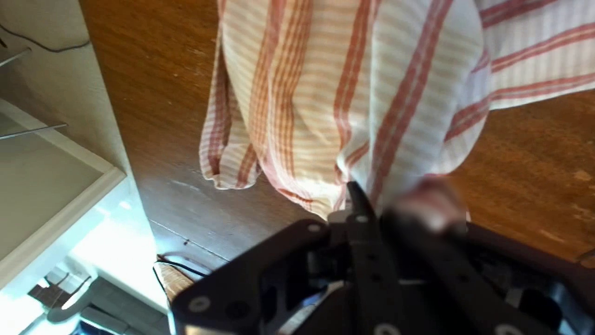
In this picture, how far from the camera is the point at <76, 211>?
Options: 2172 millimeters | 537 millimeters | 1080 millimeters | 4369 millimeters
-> 2172 millimeters
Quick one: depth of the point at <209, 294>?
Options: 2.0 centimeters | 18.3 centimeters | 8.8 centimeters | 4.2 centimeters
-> 8.8 centimeters
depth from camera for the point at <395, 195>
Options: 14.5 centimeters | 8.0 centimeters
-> 14.5 centimeters
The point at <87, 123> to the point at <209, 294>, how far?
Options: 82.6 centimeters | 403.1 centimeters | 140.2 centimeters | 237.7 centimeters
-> 237.7 centimeters
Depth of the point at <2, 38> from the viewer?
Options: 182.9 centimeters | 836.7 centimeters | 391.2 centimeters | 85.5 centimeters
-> 182.9 centimeters
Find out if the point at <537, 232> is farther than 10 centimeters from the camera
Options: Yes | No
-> Yes
